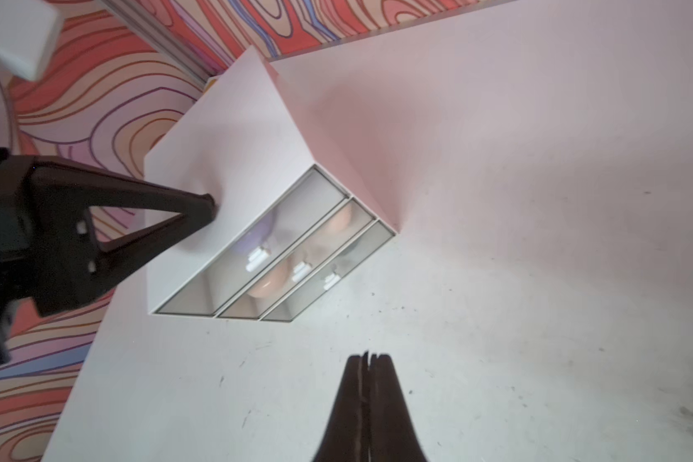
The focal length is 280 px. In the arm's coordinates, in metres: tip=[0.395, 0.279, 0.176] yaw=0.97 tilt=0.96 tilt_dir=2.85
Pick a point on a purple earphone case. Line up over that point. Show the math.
Purple earphone case: pixel (254, 240)
Where the gripper would land: (457, 360)
Gap right in the image ≈ -0.121 m
Gap up in the image ≈ 0.075 m
Image right, in the arm's axes = (cos(yaw), sin(yaw)) = (cos(0.97), sin(0.97)) = (0.565, 0.825)
Image up, in the arm's axes = (-sin(yaw), cos(yaw)) = (-0.825, 0.565)
Move = gap right × image right + gap up × image up = -0.121 × (0.565, 0.825) + 0.075 × (-0.825, 0.565) = (-0.130, -0.057) m
Target = tip + move = (0.395, 0.279) + (-0.130, -0.057) = (0.265, 0.222) m
Length of the move = √((-0.130)² + (-0.057)²) = 0.142 m
Lined up already (within 0.02 m)? 0.142 ≥ 0.02, so no
